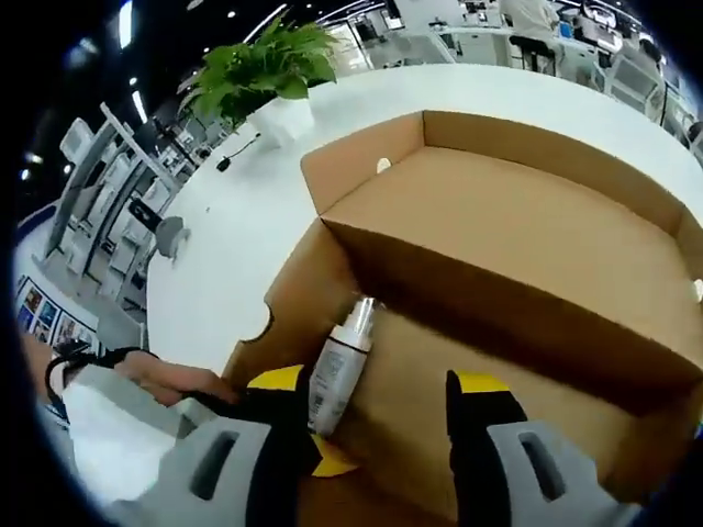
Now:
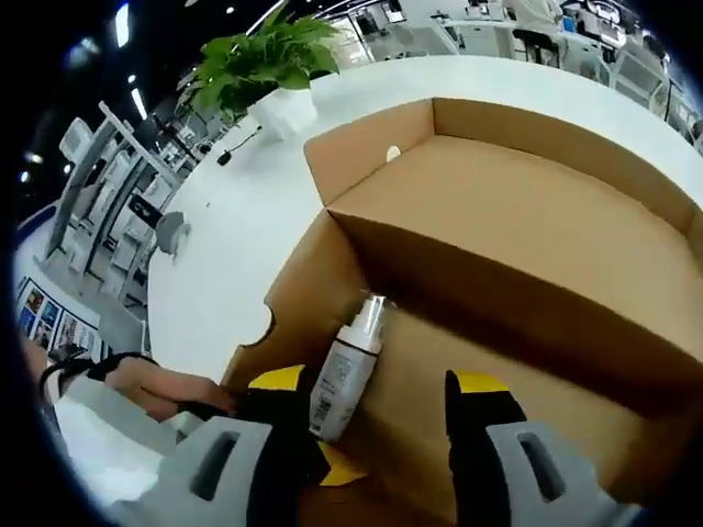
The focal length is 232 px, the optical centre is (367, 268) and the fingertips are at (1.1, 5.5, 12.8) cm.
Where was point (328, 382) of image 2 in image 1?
[321, 377]
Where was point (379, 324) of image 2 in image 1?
[369, 324]
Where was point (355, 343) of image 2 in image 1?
[347, 341]
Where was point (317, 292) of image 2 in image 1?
[313, 294]
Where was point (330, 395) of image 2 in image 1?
[322, 390]
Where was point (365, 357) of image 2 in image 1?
[356, 355]
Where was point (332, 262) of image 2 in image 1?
[326, 266]
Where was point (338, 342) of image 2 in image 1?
[331, 340]
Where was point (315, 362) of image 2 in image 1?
[311, 360]
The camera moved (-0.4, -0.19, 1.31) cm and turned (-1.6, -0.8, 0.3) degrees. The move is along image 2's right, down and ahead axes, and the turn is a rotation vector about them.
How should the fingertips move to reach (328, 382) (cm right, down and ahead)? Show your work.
In image 1: (321, 377)
Lens distortion: small
With the camera's turn undone = (321, 377) rotated by (1.6, 0.8, -0.3) degrees = (325, 369)
Parallax in y = 369 − 382 = -13 px
Pixels from centre = 369 − 268 = 101 px
Depth = (focal length × move down − pixels from centre × move ahead) ÷ parallax = (232 × (-0.19) − 101 × 1.31) ÷ (-13) = (-44.08 − 132.31) ÷ (-13) = -176.39 ÷ (-13) = 13.6 cm
Right of the camera ≈ -2.5 cm
Down from the camera ≈ 7.4 cm
From the fingertips = (right, down, depth) − fingertips = (-2.5, 7.4, 13.6) − (1.1, 5.5, 12.8) = (-3.6, 1.9, 0.8) cm
Between the fingers? no
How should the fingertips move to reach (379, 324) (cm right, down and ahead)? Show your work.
In image 1: (369, 324)
Lens distortion: small
With the camera's turn undone = (369, 324) rotated by (1.6, 0.8, -0.3) degrees = (372, 317)
Parallax in x = 372 − 379 = -7 px, too small to triangulate
Depth by eye ≈ 16.0 cm
Right of the camera = (x − centre x) × depth ÷ focal length = (379 − 367) × 16.0 ÷ 232 = 0.8 cm
Down from the camera = (y − centre y) × depth ÷ focal length = (324 − 268) × 16.0 ÷ 232 = 3.9 cm
From the fingertips = (right, down, depth) − fingertips = (0.8, 3.9, 16.0) − (1.1, 5.5, 12.8) = (-0.3, -1.6, 3.2) cm
Between the fingers? no
